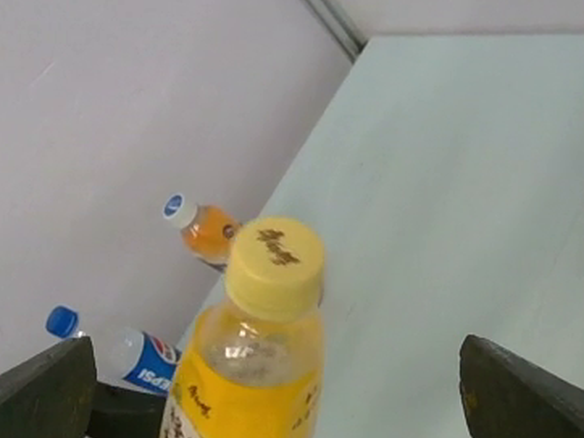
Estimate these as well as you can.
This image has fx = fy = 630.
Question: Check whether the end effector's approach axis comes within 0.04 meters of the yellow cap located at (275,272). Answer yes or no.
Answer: yes

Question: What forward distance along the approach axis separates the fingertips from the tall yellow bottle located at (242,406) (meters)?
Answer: ~0.030 meters

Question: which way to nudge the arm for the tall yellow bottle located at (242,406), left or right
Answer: left

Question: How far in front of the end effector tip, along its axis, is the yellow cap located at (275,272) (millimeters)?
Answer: ~48 millimeters

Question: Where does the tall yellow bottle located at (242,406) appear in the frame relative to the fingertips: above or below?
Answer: below

